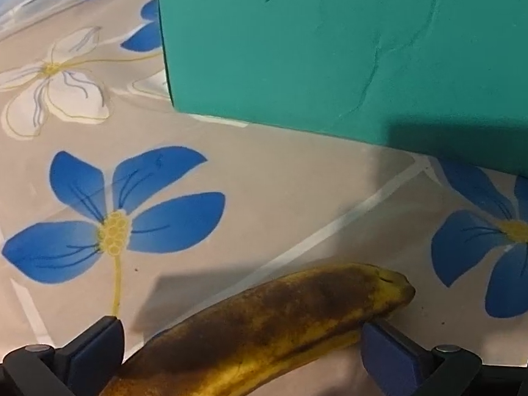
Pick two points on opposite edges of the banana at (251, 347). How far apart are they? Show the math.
Real size ≈ 3.2 cm
Endpoints: (224, 300), (270, 379)
Apparent size = sqrt((270 - 224)^2 + (379 - 300)^2) = 91 px
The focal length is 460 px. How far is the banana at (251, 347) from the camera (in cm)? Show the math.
Distance = focal length * real size / apparent size = 460 * 3.2 / 91 = 16.2 cm
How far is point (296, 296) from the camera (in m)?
0.161
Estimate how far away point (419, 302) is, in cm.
18.8
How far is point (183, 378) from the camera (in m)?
0.142
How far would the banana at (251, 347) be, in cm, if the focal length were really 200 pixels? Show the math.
Distance = focal length * real size / apparent size = 200 * 3.2 / 91 = 7.0 cm
